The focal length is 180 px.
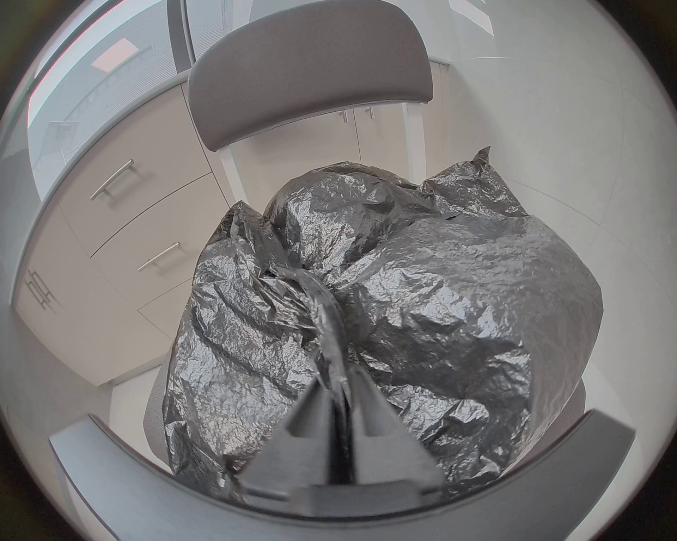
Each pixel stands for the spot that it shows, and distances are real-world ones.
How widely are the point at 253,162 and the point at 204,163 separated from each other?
0.367ft

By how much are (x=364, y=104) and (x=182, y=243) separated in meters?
0.50

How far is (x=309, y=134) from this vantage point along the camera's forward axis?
1.217 feet

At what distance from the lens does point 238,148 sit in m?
0.33

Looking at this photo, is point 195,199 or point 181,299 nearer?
point 195,199

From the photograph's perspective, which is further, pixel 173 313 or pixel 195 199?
pixel 173 313

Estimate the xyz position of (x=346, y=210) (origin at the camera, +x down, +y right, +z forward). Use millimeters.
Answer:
(-54, 7, 158)

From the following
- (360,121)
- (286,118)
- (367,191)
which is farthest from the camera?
(360,121)

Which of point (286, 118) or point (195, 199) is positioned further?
point (195, 199)

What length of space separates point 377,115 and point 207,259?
0.53 metres

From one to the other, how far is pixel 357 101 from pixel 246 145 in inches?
10.24

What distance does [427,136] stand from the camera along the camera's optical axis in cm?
49.7

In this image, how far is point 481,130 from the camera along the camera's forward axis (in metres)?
0.41

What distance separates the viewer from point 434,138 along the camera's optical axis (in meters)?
0.51

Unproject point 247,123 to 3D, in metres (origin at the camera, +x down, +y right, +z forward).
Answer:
(-0.227, -0.141, 0.216)

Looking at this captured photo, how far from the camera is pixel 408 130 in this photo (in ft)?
0.81

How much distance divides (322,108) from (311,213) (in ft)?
0.65

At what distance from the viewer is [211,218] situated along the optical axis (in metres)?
0.38

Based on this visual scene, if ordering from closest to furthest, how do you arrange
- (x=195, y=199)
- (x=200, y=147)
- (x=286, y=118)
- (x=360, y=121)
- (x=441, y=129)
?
(x=286, y=118), (x=200, y=147), (x=195, y=199), (x=360, y=121), (x=441, y=129)

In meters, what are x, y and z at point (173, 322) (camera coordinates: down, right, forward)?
(0.171, -0.550, 0.465)

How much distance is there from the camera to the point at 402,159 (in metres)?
0.51

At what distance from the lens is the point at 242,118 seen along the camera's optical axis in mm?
207

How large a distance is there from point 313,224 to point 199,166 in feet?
1.20
